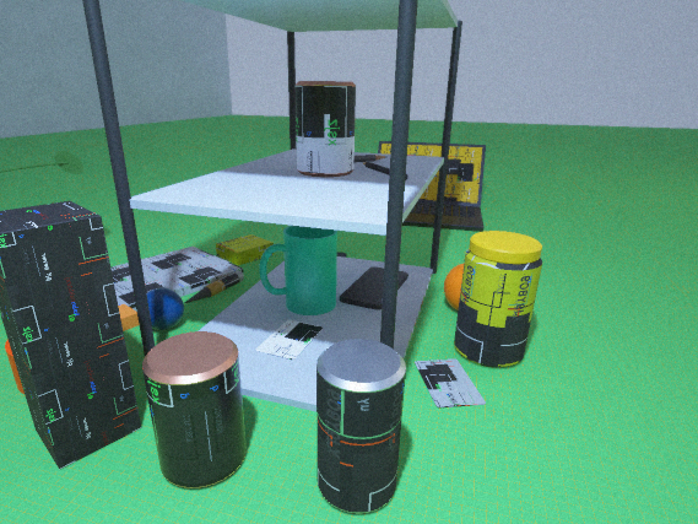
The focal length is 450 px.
The z-distance from the camera to the card seen at column 290, row 339 is 57 centimetres.
Measured in 3D, the distance from the marker seen at column 217, row 286 to the surface at column 319, row 166 is 28 centimetres.
The mug seen at column 306, row 269 and the marker seen at column 217, row 286 differ in depth, and the closer of them is the mug.
As the crow flies, the box seen at column 61, row 324 to the surface at column 323, row 243 is 33 centimetres.
Comparing the box seen at column 61, row 324 and the surface at column 542, row 205, the more distant object is the surface at column 542, row 205.
From the look of it, the surface at column 61, row 308 is 34 centimetres from the camera.
Checking the surface at column 160, row 209 against the surface at column 304, row 312, the farther from the camera turns out to be the surface at column 304, row 312.
The surface at column 319, row 166 sits 55 centimetres from the camera.
